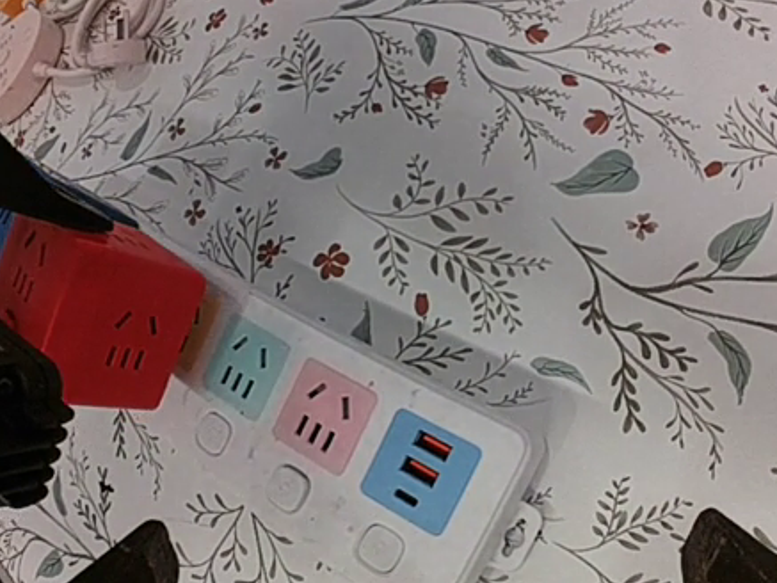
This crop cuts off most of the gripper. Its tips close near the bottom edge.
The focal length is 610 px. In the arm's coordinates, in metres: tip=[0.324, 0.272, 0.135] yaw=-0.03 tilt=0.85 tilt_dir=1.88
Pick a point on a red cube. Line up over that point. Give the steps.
Red cube: at (105, 303)
Spot straight below the gripper: (551, 502)
Gap right in the picture ≈ -0.123 m
Gap up in the picture ≈ 0.064 m
Picture right, in the arm's axes = (cos(yaw), sin(yaw)) = (cos(-0.03), sin(-0.03)) = (1.000, -0.030)
Picture up, in the arm's axes = (-sin(yaw), cos(yaw)) = (0.030, 1.000)
Move = gap right × picture right + gap up × picture up = -0.123 × (1.000, -0.030) + 0.064 × (0.030, 1.000) = (-0.121, 0.068) m
New position = tip + move = (0.324, 0.272) + (-0.121, 0.068) = (0.203, 0.340) m
Distance to move = √((-0.121)² + 0.068²) = 0.139 m
Lined up before the move (within 0.02 m)? 0.139 ≥ 0.02, so no
